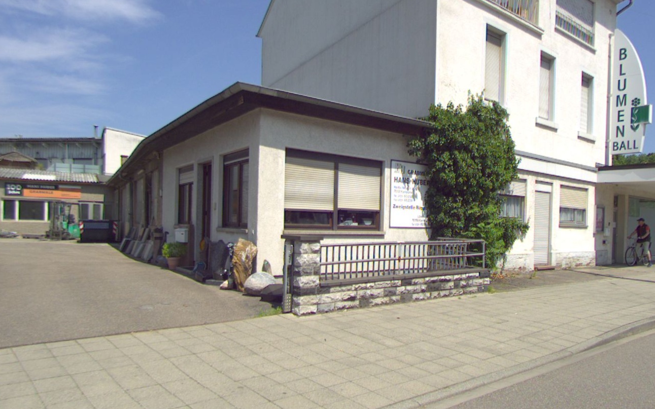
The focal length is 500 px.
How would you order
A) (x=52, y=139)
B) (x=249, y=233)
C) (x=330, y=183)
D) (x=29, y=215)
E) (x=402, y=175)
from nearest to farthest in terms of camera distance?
(x=249, y=233) < (x=330, y=183) < (x=402, y=175) < (x=29, y=215) < (x=52, y=139)

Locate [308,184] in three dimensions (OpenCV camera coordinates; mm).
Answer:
(-372, -375, 9962)

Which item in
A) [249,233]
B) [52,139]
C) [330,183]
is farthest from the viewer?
[52,139]

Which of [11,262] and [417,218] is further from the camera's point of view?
[11,262]

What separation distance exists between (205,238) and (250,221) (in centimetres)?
322

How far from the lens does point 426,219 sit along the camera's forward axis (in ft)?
39.6

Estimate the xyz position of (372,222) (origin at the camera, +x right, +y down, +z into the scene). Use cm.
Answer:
(102, 38, 1123)

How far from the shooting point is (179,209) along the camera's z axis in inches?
550

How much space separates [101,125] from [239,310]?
110 feet

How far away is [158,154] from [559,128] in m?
12.8

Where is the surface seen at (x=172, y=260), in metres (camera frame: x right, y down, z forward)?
(-3.68, 1.28, 11.98)

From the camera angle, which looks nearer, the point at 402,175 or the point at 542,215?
the point at 402,175

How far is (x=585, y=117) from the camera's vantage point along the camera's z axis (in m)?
17.9

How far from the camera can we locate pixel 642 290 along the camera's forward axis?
11638 mm

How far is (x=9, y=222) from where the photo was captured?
30497 millimetres

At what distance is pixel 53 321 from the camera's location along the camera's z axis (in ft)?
20.6

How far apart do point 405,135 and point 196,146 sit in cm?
508

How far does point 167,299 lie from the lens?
8064mm

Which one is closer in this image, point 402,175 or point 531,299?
point 531,299

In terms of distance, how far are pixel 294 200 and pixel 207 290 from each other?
7.55 feet

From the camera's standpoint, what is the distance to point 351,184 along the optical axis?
10.7m

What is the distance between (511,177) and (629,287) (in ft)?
13.7

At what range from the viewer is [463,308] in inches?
326
